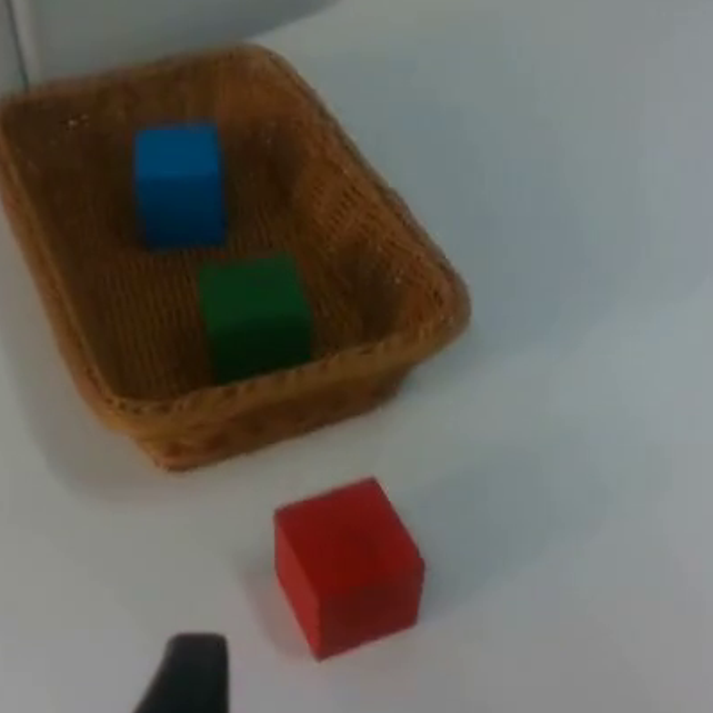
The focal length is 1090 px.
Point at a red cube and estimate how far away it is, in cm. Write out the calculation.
Pixel: (352, 567)
Endpoints: (322, 495), (376, 638)
Span in the image = √((376 − 322)² + (638 − 495)²) = 153 px
Physical span ≈ 6.6 cm
Distance from the camera = focal length × physical span ÷ span in the image = 1090 × 6.6 ÷ 153 = 47.0 cm
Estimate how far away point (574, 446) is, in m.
0.55
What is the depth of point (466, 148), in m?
0.72
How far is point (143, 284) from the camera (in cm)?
62.8
